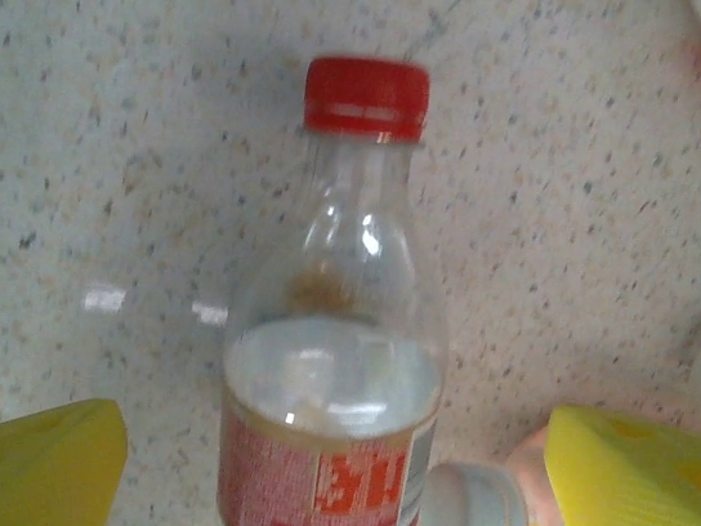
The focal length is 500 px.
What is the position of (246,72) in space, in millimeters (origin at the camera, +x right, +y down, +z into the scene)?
(-30, -55, 142)

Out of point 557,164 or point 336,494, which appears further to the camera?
point 557,164

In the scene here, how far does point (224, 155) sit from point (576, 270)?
131 millimetres

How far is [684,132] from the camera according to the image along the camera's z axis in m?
0.177

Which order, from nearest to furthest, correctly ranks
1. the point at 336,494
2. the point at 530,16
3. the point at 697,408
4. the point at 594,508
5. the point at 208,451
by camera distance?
the point at 594,508, the point at 336,494, the point at 530,16, the point at 208,451, the point at 697,408

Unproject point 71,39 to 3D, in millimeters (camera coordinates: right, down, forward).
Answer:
(-76, -61, 130)

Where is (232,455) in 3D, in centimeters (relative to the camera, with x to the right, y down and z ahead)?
(-3.1, 5.0, 13.1)

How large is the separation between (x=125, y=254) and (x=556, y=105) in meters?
0.146

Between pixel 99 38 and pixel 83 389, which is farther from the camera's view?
pixel 83 389

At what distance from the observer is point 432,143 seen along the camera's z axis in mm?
161

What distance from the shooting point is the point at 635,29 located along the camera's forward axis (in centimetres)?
16.1

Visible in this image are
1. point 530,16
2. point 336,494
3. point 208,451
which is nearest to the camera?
point 336,494

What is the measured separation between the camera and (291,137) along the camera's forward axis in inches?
5.95

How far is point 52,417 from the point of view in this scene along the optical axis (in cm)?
8.1

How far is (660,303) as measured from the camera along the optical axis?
200 millimetres

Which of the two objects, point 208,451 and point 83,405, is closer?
point 83,405

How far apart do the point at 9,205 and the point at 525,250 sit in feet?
0.548

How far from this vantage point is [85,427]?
3.14 inches

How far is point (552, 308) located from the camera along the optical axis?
19.1 centimetres

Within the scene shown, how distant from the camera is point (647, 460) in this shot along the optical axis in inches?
2.74

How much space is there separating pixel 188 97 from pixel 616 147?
142 mm

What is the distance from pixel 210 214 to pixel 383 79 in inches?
2.85
